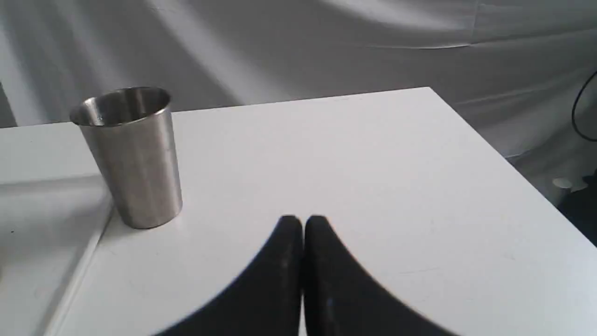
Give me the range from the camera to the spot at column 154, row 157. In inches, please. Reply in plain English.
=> From the viewpoint of this photo, the spot at column 154, row 157 is 15.3 inches away.
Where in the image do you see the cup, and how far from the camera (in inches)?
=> column 133, row 158, 14.8 inches
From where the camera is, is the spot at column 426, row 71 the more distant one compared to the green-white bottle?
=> This photo doesn't show any green-white bottle.
